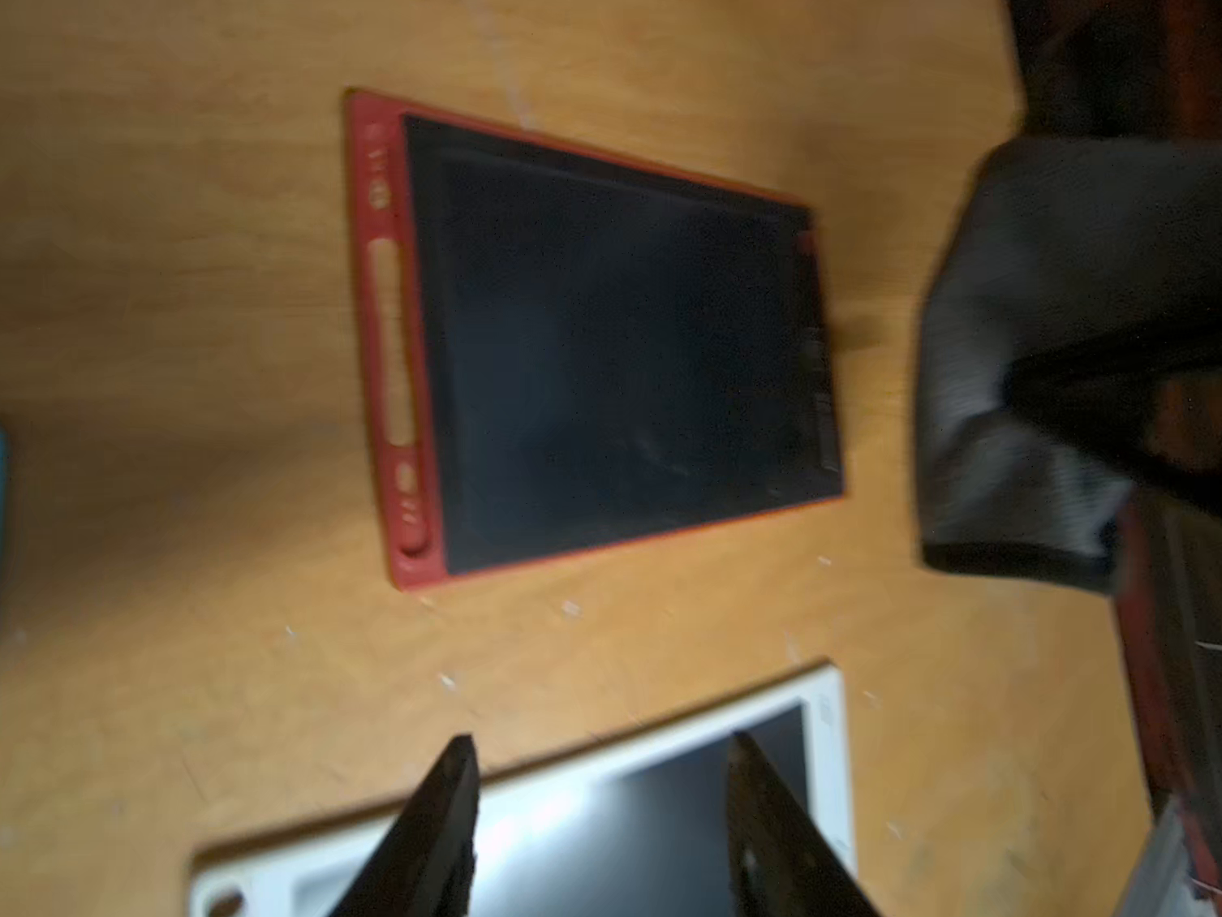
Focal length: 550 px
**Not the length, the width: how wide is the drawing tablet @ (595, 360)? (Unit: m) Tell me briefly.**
The physical width of the drawing tablet @ (595, 360) comes out to 0.143 meters.

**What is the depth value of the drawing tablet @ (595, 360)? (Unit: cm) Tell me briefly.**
Measured from the camera, the drawing tablet @ (595, 360) is 20.6 centimeters away.

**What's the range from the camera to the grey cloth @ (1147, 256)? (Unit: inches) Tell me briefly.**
From where the picture was taken, the grey cloth @ (1147, 256) is about 6.6 inches away.

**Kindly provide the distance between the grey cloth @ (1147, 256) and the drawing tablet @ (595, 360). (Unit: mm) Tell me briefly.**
The distance from the grey cloth @ (1147, 256) to the drawing tablet @ (595, 360) is 175 millimeters.

